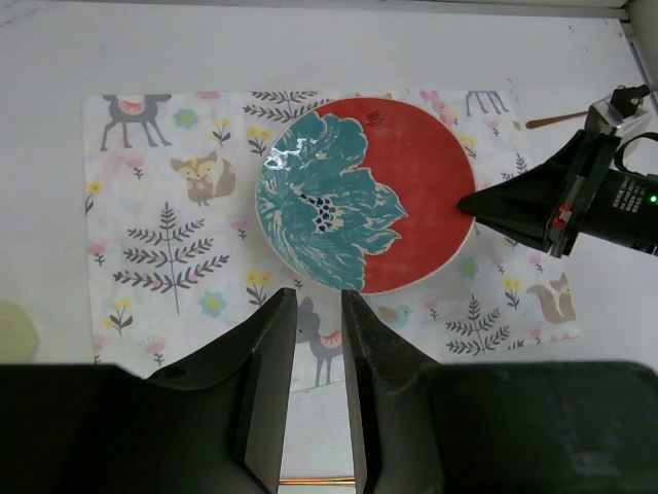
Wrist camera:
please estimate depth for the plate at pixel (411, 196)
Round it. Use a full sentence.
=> From the viewpoint of this photo, the plate at pixel (411, 196) is 0.40 m away.
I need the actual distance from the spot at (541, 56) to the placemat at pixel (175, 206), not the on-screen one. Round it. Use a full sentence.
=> The distance of the spot at (541, 56) from the placemat at pixel (175, 206) is about 0.58 m.
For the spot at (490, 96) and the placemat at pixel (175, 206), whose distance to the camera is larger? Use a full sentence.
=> Comparing the placemat at pixel (175, 206) and the spot at (490, 96), the more distant object is the spot at (490, 96).
